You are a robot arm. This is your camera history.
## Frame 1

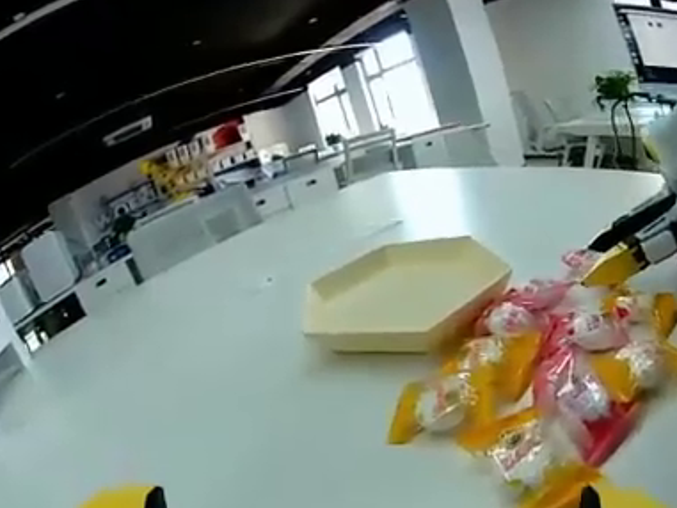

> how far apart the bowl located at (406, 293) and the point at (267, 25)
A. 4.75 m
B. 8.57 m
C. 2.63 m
A.
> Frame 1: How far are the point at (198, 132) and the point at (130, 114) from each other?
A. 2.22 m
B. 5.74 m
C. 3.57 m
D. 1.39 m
D.
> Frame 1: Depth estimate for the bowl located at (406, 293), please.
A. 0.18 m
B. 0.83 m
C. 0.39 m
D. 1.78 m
C.
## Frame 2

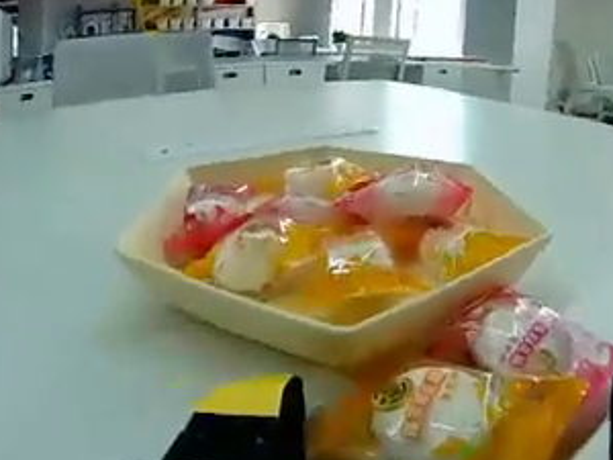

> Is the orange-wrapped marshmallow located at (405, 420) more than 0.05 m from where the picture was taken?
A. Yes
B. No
A.
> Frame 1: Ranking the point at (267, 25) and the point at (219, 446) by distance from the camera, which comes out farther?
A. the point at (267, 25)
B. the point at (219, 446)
A.
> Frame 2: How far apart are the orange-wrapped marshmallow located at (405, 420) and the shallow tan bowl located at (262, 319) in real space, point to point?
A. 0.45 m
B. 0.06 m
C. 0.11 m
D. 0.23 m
B.
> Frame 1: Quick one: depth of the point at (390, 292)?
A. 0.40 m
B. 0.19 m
A.
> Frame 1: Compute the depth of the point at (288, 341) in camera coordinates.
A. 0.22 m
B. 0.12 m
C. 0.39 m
C.
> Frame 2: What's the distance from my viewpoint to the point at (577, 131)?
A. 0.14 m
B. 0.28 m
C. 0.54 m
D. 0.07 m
C.
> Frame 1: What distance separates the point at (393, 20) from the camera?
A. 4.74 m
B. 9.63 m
A.
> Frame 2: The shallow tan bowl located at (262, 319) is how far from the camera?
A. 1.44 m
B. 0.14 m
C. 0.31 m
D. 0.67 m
B.
